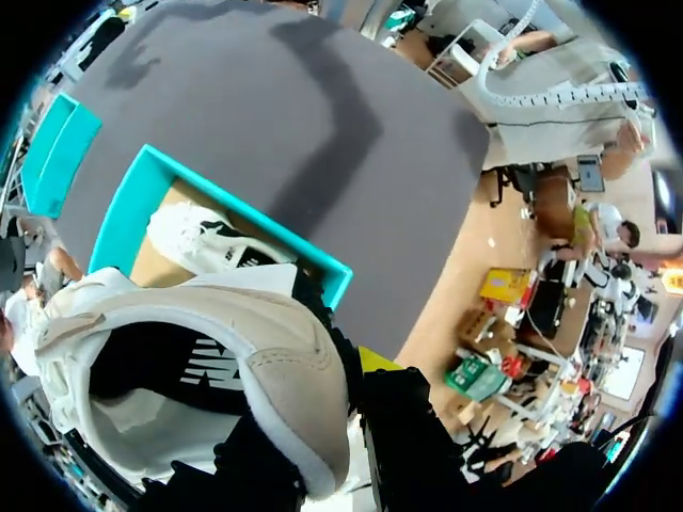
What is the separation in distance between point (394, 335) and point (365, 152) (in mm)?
396

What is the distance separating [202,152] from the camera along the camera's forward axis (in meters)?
0.352

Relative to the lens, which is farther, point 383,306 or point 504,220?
point 504,220

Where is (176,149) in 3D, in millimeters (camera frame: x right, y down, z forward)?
(-340, -232, 336)

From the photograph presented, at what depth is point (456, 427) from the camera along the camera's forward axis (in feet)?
5.040

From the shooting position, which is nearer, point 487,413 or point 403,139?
point 403,139

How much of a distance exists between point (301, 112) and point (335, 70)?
17.0 cm

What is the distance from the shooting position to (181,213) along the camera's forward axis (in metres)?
0.286

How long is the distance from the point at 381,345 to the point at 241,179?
437 mm

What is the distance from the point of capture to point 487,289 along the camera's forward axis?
143.5 centimetres

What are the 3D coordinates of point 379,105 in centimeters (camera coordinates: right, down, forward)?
(9.4, -37.0, 43.8)

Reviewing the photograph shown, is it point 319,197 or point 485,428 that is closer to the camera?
point 319,197

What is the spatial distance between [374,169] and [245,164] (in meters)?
0.257

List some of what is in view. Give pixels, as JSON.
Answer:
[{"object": "white shoe", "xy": [213, 352]}]

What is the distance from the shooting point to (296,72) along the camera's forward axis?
0.387 metres

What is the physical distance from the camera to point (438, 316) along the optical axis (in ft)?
4.538

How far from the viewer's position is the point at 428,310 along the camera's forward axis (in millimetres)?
1361

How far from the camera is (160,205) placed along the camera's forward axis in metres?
0.330
